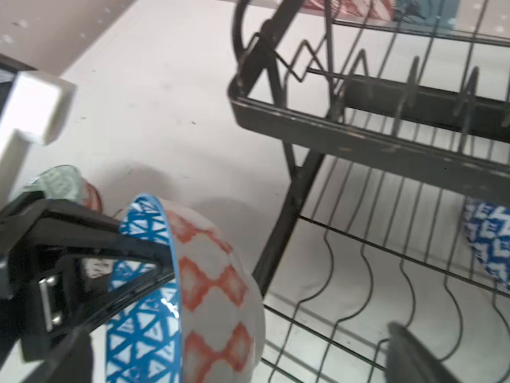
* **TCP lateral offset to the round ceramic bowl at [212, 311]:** Left by 0.4 inches.
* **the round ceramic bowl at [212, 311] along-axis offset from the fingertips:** 0.9 inches.
